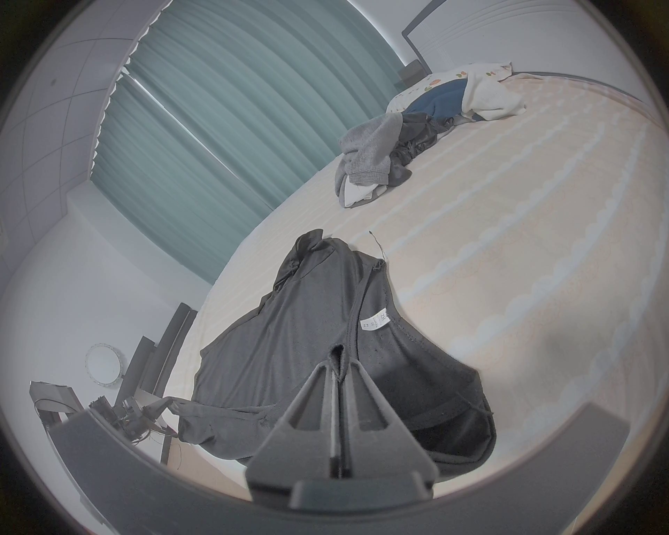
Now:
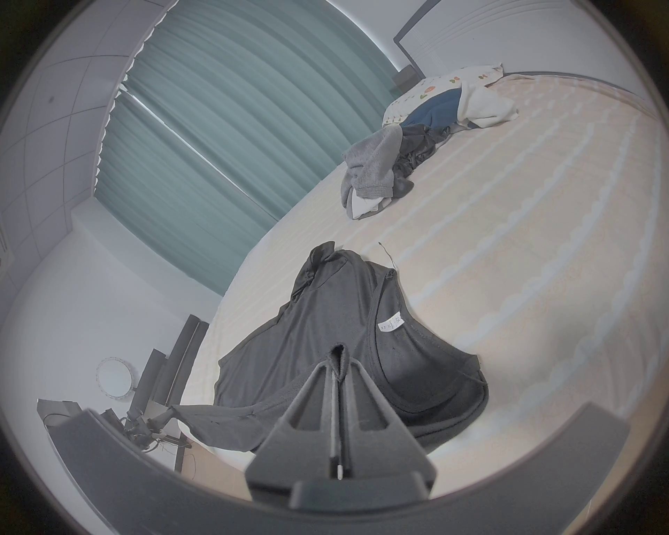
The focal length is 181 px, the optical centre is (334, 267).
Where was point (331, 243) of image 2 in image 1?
[319, 231]
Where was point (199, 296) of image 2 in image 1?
[190, 285]
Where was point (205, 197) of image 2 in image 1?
[201, 183]
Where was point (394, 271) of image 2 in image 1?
[383, 262]
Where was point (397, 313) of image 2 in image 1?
[383, 310]
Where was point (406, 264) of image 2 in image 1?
[397, 255]
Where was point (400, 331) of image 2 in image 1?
[385, 331]
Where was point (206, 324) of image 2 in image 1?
[195, 313]
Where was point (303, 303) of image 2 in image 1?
[285, 294]
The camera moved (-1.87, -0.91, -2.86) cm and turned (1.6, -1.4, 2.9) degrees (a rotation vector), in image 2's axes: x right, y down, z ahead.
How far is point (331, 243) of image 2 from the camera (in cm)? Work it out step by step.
In image 1: (319, 231)
Lens distortion: small
Without the rotation = (319, 231) rotated by (-1.6, 1.4, -2.9) degrees = (322, 237)
Disparity in x = 322 − 331 = -9 px, too small to triangulate
Depth by eye ≈ 39.4 cm
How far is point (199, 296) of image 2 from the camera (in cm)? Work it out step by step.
In image 1: (190, 285)
Lens distortion: too large to triangulate
Depth by eye ≈ 215.9 cm
